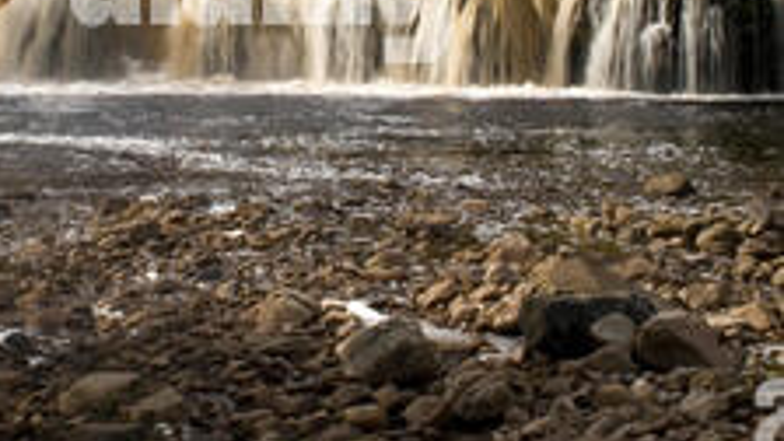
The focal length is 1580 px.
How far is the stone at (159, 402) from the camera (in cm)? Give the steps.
Endpoints: (131, 415), (183, 398)
True size ≈ 33.7 cm
Size in pixels = sqrt((183 - 131)^2 + (415 - 398)^2) = 55 px
Distance = focal length * true size / size in pixels = 1580 * 33.7 / 55 = 968.1 cm
